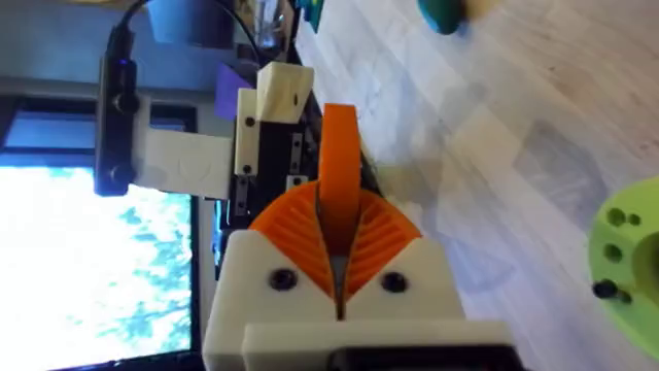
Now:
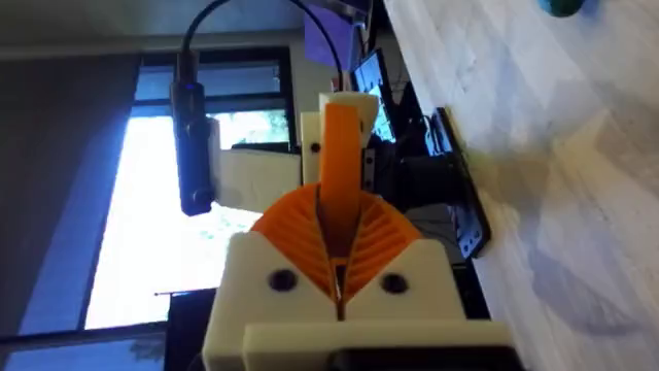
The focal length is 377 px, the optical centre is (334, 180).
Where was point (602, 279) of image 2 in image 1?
[488, 238]
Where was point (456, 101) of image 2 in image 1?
[365, 124]
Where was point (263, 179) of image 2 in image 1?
[188, 162]
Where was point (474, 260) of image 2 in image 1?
hidden
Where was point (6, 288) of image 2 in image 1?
out of view
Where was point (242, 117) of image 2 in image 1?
hidden
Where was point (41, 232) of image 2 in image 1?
out of view
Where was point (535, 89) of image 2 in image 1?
[430, 99]
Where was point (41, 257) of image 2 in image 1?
out of view
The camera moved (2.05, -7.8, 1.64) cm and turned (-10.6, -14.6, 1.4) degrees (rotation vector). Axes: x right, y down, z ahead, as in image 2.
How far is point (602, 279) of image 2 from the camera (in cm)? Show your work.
In image 1: (488, 238)
Lens distortion: small
Corrected for the turn = (488, 238) rotated by (10.6, 14.6, -1.4) degrees = (614, 165)
Disparity in y = 165 − 279 = -114 px
Pixels from centre = 165 − 180 = -15 px
Depth = (focal length × move down − pixels from centre × move ahead) ÷ disparity = (377 × (-7.8) − (-15) × 1.64) ÷ (-114) = (-2940.6 − (-24.6)) ÷ (-114) = -2916 ÷ (-114) = 25.6 cm
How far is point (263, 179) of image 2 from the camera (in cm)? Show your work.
In image 1: (188, 162)
Lens distortion: small
Corrected for the turn = (188, 162) rotated by (10.6, 14.6, -1.4) degrees = (287, 96)
Disparity in y = 96 − 179 = -83 px
Pixels from centre = 96 − 180 = -84 px
Depth = (focal length × move down − pixels from centre × move ahead) ÷ disparity = (377 × (-7.8) − (-84) × 1.64) ÷ (-83) = (-2940.6 − (-137.76)) ÷ (-83) = -2802.84 ÷ (-83) = 33.8 cm
